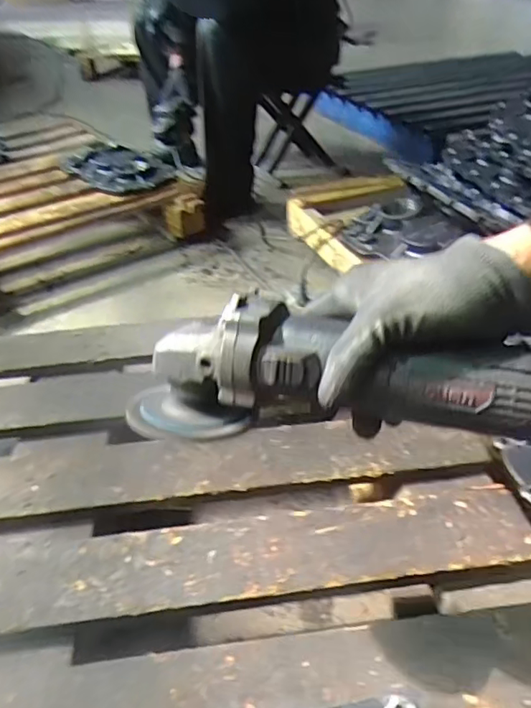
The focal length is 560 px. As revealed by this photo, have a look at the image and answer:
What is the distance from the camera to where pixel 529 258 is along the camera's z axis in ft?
1.028

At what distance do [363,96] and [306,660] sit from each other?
6.995 feet

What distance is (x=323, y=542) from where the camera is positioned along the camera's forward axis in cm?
54.9

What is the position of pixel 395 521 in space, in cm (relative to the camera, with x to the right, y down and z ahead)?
(13.2, 17.0, 56.4)

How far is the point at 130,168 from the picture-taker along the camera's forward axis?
4.623 feet

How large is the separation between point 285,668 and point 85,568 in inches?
8.25

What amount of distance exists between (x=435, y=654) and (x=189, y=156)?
173.5 centimetres

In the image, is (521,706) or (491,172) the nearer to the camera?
(521,706)

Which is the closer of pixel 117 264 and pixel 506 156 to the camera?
pixel 506 156

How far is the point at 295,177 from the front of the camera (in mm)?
1816

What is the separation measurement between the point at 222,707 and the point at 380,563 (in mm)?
187

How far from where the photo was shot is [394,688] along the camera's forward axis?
440 mm

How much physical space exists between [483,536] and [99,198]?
44.00 inches

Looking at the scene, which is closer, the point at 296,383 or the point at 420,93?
the point at 296,383

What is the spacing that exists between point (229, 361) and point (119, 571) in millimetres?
289

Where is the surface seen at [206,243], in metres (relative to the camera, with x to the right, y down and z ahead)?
(-0.148, -0.277, 1.390)

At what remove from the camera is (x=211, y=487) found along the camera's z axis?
0.609 meters

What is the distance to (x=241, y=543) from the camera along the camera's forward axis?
549mm

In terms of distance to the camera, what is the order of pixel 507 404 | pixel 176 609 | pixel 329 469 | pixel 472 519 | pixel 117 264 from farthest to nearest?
pixel 117 264
pixel 329 469
pixel 472 519
pixel 176 609
pixel 507 404

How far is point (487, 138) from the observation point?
1098 millimetres

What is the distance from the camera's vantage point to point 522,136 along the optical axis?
0.933 m

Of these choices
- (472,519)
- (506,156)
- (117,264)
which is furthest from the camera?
(117,264)

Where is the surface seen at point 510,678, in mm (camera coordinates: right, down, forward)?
(194, 257, 440)
